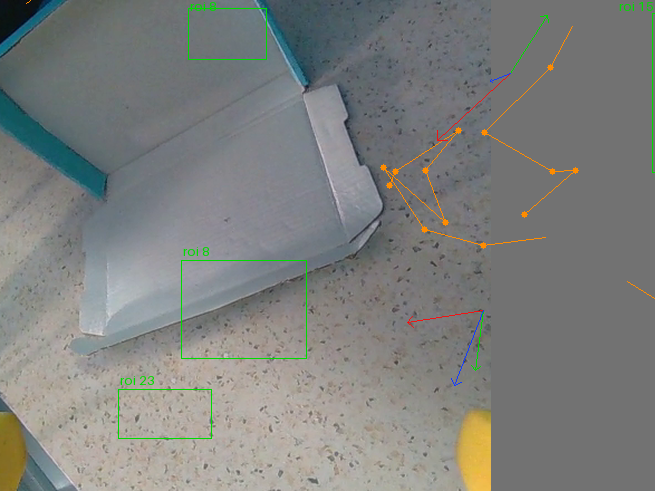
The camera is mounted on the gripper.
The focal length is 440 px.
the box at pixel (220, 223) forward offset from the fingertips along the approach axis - 225 millimeters.
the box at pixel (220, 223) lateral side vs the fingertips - Left.
